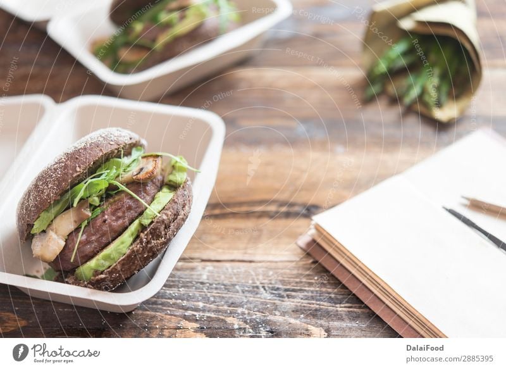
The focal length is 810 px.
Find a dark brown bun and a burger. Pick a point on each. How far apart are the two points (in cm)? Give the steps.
Dark brown bun: at (71, 172), depth ≈ 51.3 cm
Burger: at (104, 209), depth ≈ 52.4 cm
Offset across the image ≈ 3.0 cm
Depth offset = 52.4 - 51.3 = 1.1 cm
Straight-line distance = √(offset across the image² + depth offset²) = √(3.0² + 1.1²) = 3.2 cm
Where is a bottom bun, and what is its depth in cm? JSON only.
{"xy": [144, 243], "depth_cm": 51.7}
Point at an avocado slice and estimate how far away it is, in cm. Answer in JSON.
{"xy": [124, 238], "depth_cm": 51.5}
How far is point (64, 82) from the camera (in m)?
0.77
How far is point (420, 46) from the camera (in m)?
0.78
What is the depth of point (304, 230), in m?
0.62
